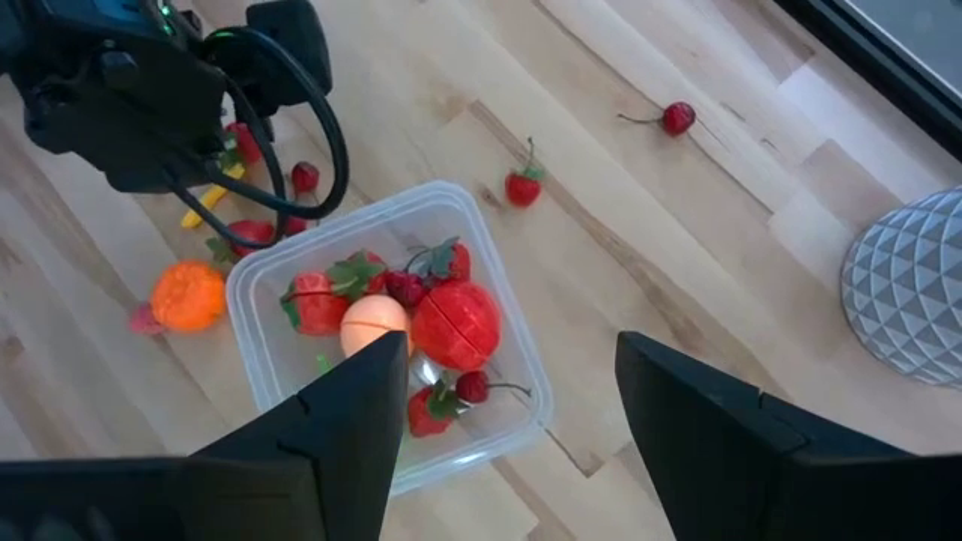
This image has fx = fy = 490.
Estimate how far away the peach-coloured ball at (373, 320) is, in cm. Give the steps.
Actual size ≈ 4.4 cm
Edge pixels: (339, 332), (405, 311)
Size in pixels = sqrt((405 - 339)^2 + (332 - 311)^2) = 69 px
Distance from the camera = focal length * actual size / size in pixels = 490 * 4.4 / 69 = 31.2 cm
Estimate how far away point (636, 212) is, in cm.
36.8
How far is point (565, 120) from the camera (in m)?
0.38
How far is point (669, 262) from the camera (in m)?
0.36
